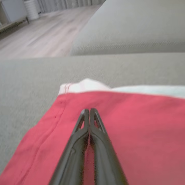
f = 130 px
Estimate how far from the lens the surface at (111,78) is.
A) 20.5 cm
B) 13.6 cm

A

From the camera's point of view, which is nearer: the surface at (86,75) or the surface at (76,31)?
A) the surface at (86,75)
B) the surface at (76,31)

A

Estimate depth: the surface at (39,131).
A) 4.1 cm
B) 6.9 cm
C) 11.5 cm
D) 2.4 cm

C

